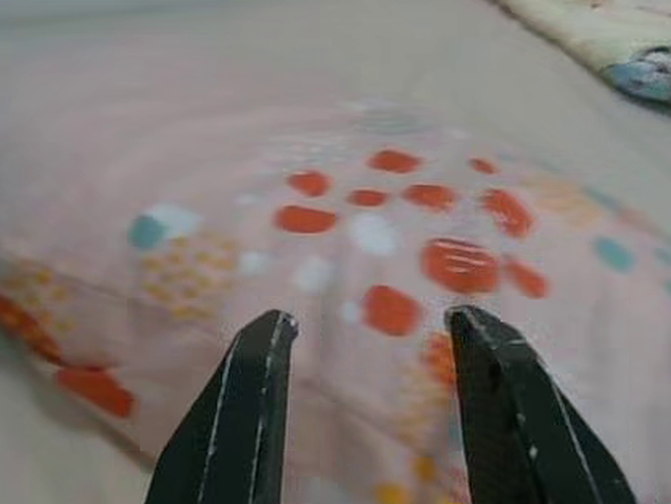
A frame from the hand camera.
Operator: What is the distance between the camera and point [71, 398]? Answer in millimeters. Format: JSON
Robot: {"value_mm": 443}
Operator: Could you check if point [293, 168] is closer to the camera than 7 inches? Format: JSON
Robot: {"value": false}
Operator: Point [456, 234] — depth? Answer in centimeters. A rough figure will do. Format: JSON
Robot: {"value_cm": 35}
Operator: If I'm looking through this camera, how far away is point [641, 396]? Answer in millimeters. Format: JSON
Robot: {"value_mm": 319}
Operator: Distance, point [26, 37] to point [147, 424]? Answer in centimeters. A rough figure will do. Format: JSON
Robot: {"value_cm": 63}
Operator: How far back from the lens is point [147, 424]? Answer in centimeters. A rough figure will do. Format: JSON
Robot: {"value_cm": 38}
